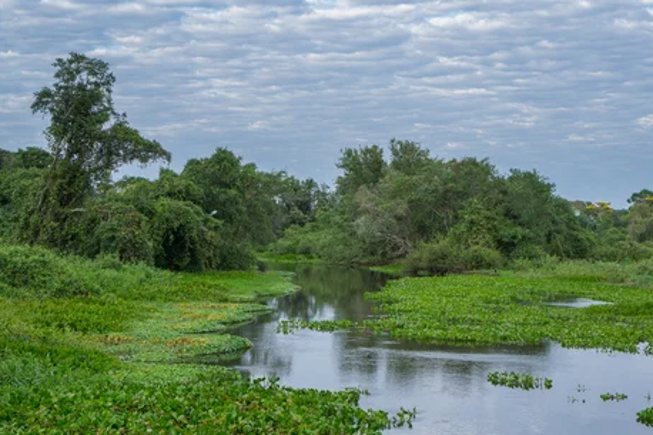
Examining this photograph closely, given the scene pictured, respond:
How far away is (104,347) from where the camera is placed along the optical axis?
21.5 m

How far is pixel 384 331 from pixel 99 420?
15487mm

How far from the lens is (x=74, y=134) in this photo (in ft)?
146

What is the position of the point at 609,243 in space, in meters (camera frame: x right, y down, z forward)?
(24.12, 2.19, 71.84)

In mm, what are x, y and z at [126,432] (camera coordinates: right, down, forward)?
(-2865, 3080, 12157)

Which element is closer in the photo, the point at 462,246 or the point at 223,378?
the point at 223,378

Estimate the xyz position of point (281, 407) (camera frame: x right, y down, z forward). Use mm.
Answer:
(-766, 3235, 14445)

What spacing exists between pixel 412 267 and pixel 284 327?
127 feet

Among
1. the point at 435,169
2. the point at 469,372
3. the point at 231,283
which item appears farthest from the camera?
the point at 435,169

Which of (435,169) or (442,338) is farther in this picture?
(435,169)

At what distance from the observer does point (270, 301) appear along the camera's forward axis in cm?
3925

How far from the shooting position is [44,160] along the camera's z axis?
60.8 meters

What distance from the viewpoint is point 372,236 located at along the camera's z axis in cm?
7166

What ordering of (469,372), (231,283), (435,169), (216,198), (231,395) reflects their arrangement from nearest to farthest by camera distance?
(231,395) → (469,372) → (231,283) → (216,198) → (435,169)

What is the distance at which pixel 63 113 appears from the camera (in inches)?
1753

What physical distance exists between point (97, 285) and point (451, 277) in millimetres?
27766

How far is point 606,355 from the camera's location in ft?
73.7

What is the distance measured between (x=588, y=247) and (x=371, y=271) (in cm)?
1770

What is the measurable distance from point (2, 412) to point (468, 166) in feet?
194

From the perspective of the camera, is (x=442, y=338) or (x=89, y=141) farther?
(x=89, y=141)

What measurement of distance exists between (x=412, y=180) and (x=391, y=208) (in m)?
2.96

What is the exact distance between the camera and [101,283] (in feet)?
108

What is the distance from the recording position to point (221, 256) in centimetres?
5215
